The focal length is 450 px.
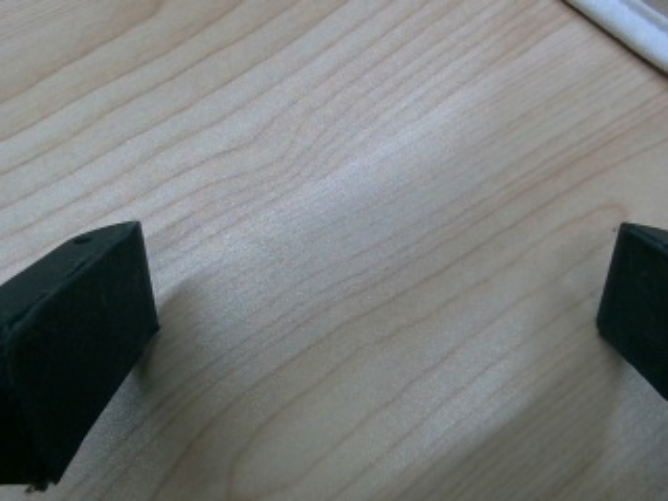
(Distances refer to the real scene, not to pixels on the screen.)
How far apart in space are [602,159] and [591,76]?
1.05 inches

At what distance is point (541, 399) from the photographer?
90 mm

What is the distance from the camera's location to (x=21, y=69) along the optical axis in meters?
0.121

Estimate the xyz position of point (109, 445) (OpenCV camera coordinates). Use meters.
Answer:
(-0.043, 0.038, 0.088)

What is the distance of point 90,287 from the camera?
0.068 meters

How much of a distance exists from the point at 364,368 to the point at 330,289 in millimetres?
18

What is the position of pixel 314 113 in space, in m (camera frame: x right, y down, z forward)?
(-0.005, -0.035, 0.116)

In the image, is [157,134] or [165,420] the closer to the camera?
[165,420]

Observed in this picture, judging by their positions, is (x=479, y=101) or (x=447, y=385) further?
(x=479, y=101)

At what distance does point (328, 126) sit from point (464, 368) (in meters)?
0.066

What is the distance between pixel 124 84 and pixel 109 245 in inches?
2.53

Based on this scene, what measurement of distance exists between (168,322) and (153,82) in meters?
0.065

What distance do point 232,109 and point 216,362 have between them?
63 millimetres

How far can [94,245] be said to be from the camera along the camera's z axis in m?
0.075

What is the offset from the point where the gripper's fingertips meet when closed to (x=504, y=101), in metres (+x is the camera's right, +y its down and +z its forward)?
(0.032, -0.041, 0.006)

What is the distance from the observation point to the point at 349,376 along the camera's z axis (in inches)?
3.63

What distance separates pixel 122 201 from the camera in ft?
0.351

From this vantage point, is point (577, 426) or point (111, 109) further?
point (111, 109)

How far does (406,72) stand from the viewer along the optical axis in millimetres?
120

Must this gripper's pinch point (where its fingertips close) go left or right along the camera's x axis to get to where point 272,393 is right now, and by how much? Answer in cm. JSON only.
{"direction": "left", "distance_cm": 2.5}

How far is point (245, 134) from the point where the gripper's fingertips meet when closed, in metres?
0.047

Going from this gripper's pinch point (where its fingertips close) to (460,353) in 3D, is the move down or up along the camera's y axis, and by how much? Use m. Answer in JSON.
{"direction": "down", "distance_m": 0.019}

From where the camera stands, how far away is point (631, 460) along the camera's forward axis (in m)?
0.085

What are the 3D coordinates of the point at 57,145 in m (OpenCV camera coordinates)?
(-0.068, -0.026, 0.112)

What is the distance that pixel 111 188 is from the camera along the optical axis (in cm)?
10.8
